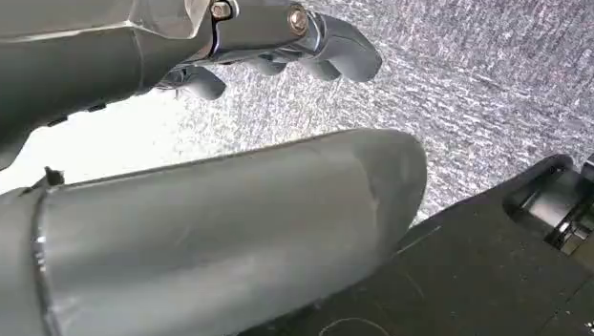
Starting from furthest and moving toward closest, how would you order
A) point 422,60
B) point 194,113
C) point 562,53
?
point 194,113
point 422,60
point 562,53

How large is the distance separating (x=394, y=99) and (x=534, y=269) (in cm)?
67.9

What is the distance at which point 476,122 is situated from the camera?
2.212 ft

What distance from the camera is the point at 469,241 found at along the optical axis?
0.140 meters

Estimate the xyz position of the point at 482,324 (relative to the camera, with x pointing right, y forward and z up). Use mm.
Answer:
(51, 116, -43)

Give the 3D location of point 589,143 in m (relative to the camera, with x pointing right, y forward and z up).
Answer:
(0.380, 0.567, 0.031)

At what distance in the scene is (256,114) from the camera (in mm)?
1060

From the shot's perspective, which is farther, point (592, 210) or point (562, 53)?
point (562, 53)

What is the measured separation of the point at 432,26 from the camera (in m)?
0.742

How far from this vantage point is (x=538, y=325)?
0.387ft

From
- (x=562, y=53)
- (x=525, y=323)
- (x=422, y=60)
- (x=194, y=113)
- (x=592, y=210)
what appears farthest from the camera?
(x=194, y=113)

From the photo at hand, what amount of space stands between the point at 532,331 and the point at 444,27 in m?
0.698

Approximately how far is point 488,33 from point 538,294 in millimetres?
638

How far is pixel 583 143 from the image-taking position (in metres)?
0.571

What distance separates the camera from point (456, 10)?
711mm

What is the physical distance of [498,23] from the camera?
26.03 inches

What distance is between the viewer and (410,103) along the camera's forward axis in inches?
30.02

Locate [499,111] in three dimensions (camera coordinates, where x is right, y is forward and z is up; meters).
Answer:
(0.305, 0.650, 0.085)

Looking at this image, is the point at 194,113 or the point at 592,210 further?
the point at 194,113

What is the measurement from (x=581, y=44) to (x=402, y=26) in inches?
11.56

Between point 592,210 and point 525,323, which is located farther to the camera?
point 592,210

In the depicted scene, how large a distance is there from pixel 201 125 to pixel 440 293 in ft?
3.760
